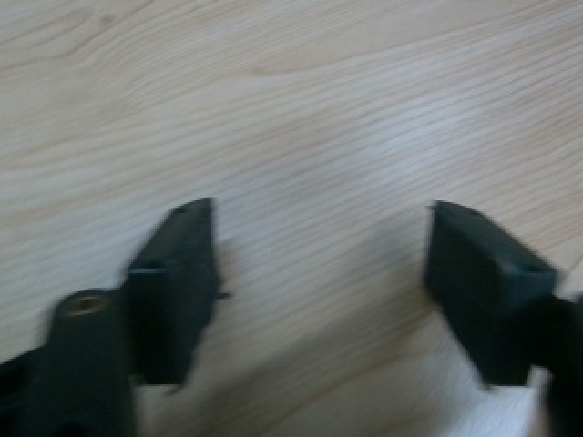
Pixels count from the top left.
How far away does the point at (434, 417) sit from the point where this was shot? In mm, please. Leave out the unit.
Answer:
94
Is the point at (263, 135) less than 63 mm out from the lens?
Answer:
no
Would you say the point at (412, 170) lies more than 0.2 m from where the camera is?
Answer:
no
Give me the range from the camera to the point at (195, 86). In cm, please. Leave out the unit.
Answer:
13
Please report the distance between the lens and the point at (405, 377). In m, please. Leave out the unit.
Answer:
0.10
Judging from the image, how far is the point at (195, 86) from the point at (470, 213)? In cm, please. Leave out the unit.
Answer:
9
